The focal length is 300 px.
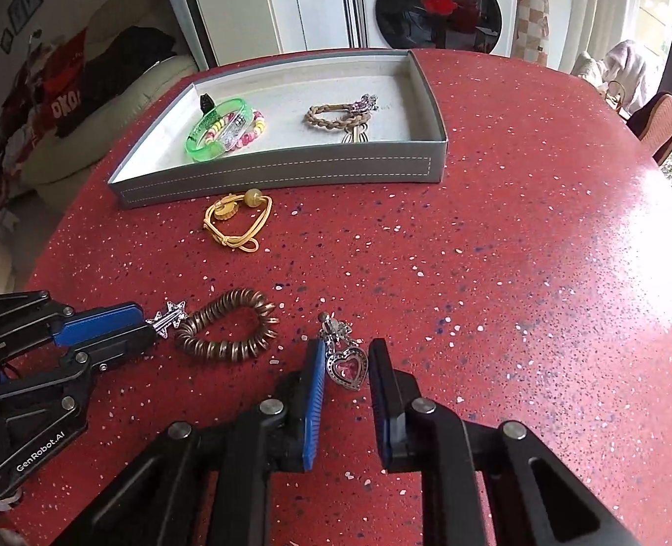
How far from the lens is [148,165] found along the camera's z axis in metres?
0.269

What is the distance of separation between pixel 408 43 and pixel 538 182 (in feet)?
3.717

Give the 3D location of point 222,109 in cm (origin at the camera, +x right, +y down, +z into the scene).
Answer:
(-11.9, -17.1, 26.7)

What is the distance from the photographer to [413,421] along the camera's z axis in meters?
0.074

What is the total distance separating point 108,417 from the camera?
0.463 feet

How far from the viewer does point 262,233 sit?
0.199 m

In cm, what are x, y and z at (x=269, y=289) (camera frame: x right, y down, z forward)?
(-3.9, 1.0, 17.5)

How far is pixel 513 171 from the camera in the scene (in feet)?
0.664

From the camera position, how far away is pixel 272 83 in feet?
1.069

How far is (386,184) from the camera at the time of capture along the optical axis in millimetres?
208

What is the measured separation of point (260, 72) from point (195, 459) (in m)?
0.398

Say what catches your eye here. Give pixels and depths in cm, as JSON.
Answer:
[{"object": "heart pendant", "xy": [347, 366], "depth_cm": 13.1}]

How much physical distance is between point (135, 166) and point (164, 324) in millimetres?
196

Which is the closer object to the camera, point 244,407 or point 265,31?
point 244,407

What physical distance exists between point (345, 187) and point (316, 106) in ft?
0.376

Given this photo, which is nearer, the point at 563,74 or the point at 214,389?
the point at 214,389

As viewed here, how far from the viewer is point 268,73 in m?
0.314

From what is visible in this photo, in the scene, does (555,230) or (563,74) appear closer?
(555,230)
